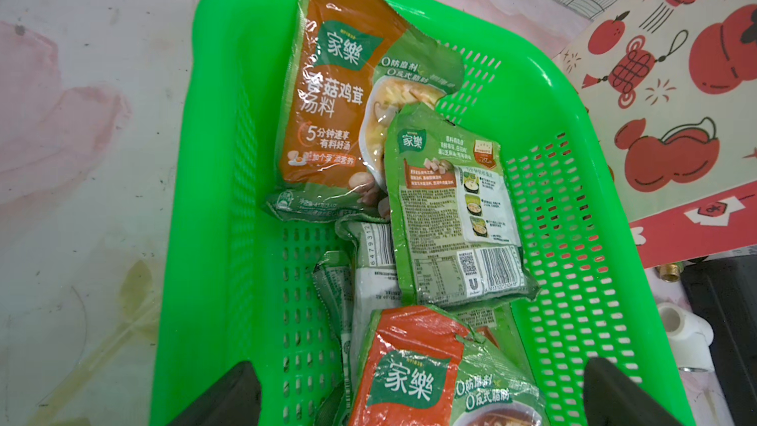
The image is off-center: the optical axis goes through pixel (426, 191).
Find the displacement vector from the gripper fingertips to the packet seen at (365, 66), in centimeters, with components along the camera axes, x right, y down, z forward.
(-3.8, -12.7, 13.3)

